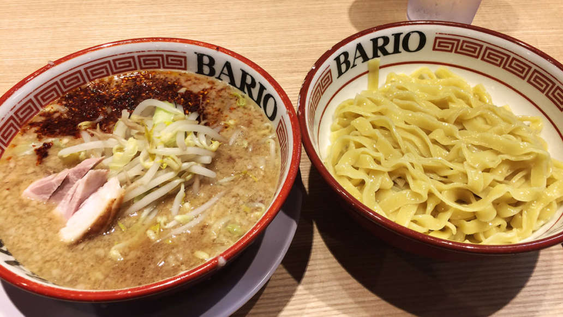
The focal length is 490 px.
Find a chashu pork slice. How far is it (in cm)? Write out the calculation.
Pixel: (94, 212)
Opposite edges: (64, 241), (120, 186)
Span in pixels = sqrt((120 - 64)**2 + (241 - 186)**2) = 78 px
Physical span ~ 5.2 cm
Distance = focal length * physical span / span in pixels = 490 * 5.2 / 78 = 32.7 cm
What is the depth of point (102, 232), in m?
0.326
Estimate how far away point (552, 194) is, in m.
0.360
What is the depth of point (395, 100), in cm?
42.1
